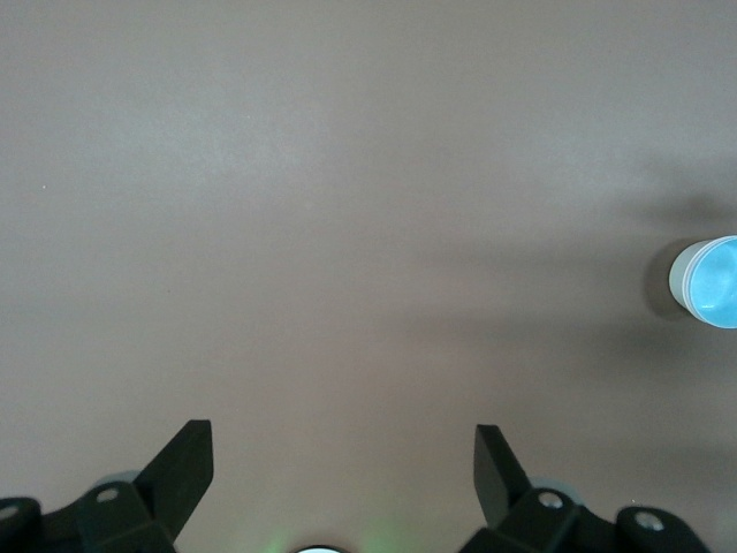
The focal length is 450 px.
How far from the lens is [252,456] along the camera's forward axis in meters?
0.666

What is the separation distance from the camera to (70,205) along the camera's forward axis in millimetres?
593

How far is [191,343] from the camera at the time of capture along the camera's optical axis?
631 millimetres

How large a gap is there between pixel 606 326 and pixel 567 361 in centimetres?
7.3

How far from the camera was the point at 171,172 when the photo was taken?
0.586 metres

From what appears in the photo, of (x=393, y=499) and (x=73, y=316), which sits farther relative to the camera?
(x=393, y=499)

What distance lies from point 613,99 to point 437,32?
9.65 inches

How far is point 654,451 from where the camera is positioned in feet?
2.190

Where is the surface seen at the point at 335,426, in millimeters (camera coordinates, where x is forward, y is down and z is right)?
(657, 214, -54)

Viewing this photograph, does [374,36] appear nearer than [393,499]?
Yes

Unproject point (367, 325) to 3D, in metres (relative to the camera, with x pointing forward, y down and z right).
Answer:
(0.629, 0.062, -0.006)

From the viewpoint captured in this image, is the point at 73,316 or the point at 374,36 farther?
the point at 73,316

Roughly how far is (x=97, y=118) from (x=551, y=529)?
0.672 meters

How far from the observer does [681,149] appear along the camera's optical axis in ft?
1.932

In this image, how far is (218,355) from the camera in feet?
2.084

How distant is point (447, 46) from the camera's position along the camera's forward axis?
561 mm

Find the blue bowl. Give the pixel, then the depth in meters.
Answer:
(707, 280), 0.572 meters

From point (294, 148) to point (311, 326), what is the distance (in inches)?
9.56
